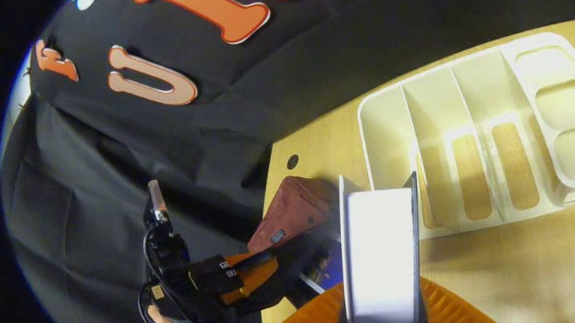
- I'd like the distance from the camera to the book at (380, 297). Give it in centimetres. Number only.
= 9.0
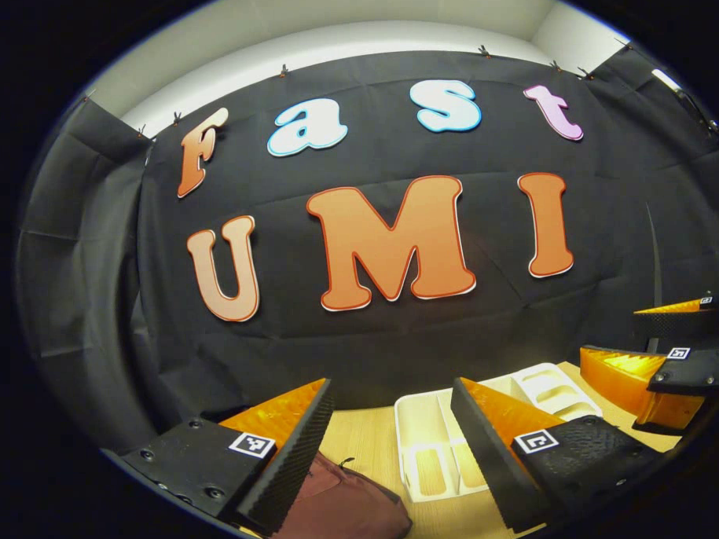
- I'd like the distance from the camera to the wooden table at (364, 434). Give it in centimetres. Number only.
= 56.3
